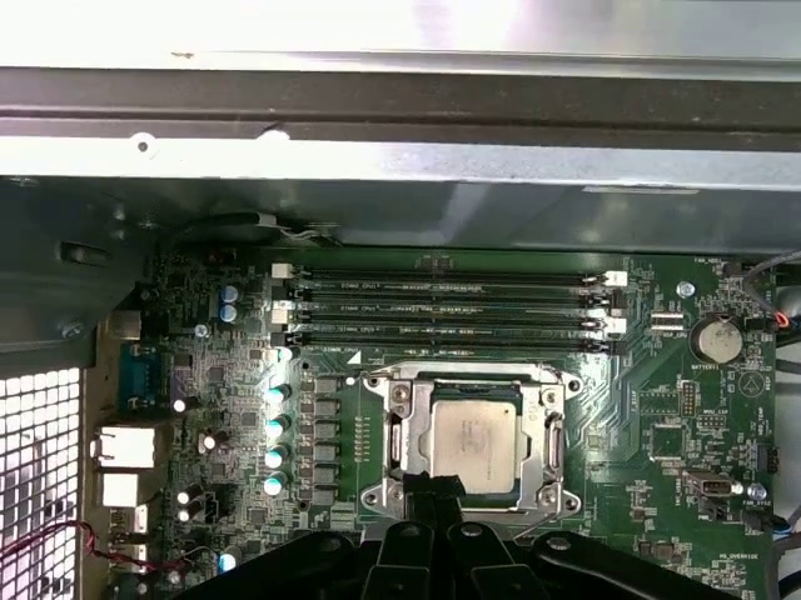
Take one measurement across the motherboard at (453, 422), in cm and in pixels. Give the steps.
Actual size: about 28.1 cm
Endpoints: (169, 421), (772, 424)
Apparent size = sqrt((772 - 169)^2 + (424 - 421)^2) = 603 px
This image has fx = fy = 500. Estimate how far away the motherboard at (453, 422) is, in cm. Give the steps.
Distance from the camera = focal length * actual size / apparent size = 500 * 28.1 / 603 = 23.3 cm
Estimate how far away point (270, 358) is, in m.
0.23
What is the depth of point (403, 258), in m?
0.23
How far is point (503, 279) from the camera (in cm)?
23.1
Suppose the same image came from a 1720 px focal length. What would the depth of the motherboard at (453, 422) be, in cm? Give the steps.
Distance from the camera = focal length * actual size / apparent size = 1720 * 28.1 / 603 = 80.2 cm
